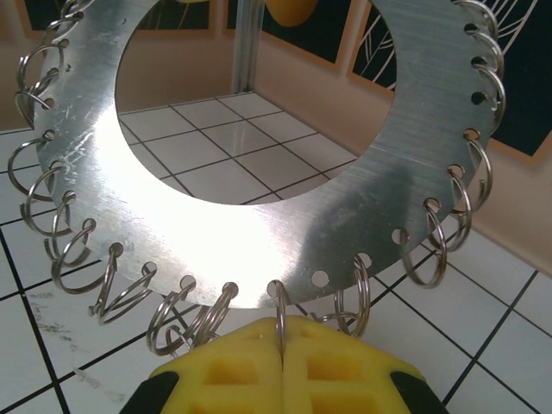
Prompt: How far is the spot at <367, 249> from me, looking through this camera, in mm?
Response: Approximately 89 mm.

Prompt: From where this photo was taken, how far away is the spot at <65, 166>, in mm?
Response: Around 103 mm.

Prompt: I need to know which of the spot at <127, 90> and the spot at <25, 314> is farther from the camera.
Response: My answer is the spot at <127, 90>.

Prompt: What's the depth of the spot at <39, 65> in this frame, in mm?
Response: Roughly 531 mm from the viewpoint.

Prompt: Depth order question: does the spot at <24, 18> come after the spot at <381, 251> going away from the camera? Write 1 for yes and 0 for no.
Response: 1

